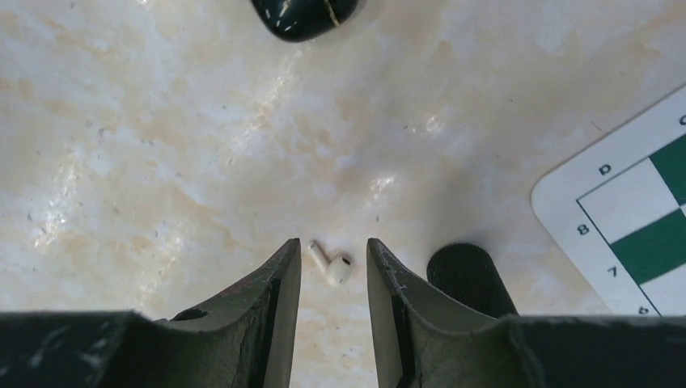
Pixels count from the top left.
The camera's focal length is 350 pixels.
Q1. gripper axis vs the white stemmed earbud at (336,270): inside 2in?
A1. no

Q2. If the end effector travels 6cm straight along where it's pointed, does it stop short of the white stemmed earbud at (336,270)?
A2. no

